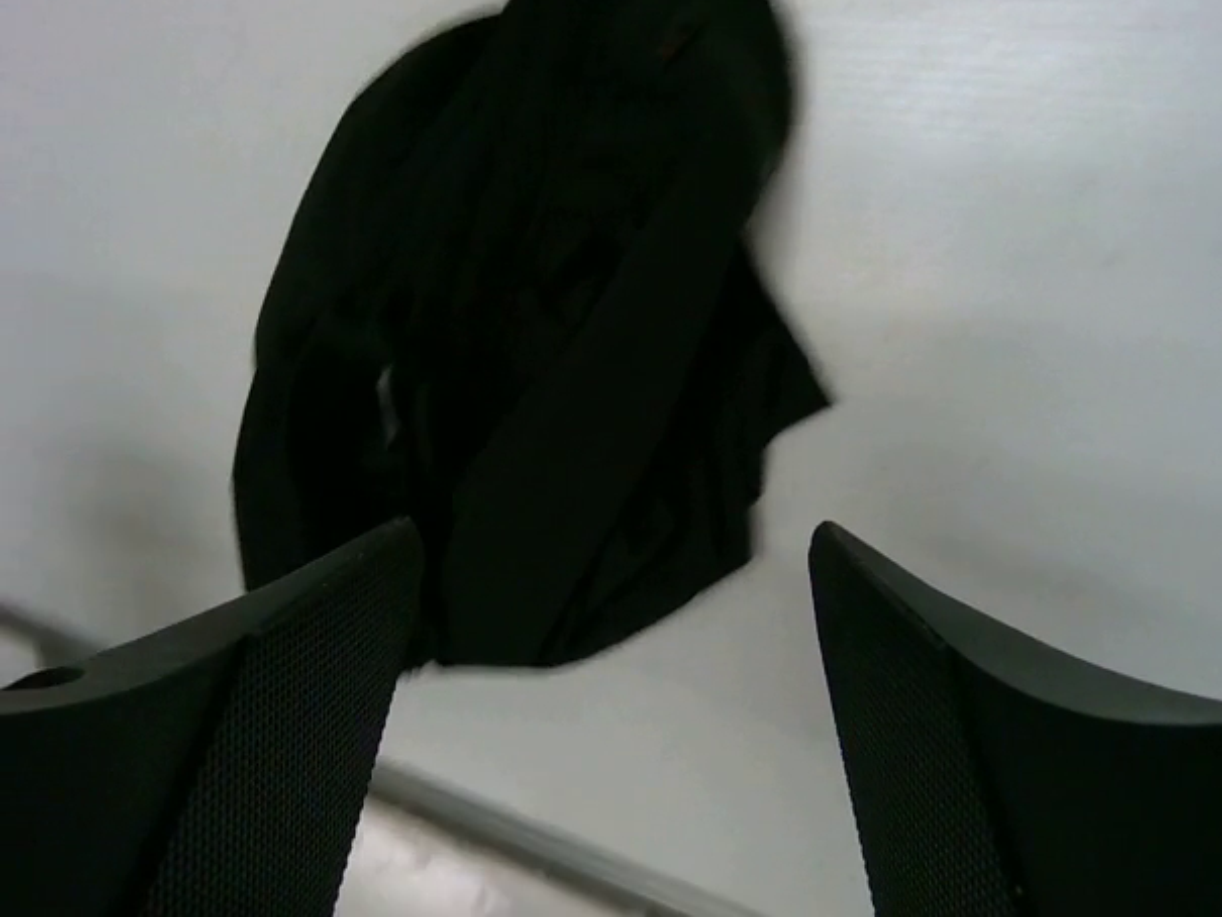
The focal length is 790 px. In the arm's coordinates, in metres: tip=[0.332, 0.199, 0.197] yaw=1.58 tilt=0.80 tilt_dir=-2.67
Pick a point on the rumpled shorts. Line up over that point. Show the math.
Rumpled shorts: pixel (546, 312)
Where the gripper would land: (820, 409)
Offset right in the image ≈ -0.112 m
Offset up in the image ≈ 0.036 m
Image right, in the arm's axes = (cos(yaw), sin(yaw)) = (cos(1.58), sin(1.58)) = (-0.009, 1.000)
Image up, in the arm's axes = (-sin(yaw), cos(yaw)) = (-1.000, -0.009)
Move = offset right × image right + offset up × image up = -0.112 × (-0.009, 1.000) + 0.036 × (-1.000, -0.009) = (-0.035, -0.112) m
New position = tip + move = (0.332, 0.199) + (-0.035, -0.112) = (0.297, 0.087) m
Distance to move = √((-0.035)² + (-0.112)²) = 0.117 m
Lined up before the move (within 0.02 m)? 0.117 ≥ 0.02, so no
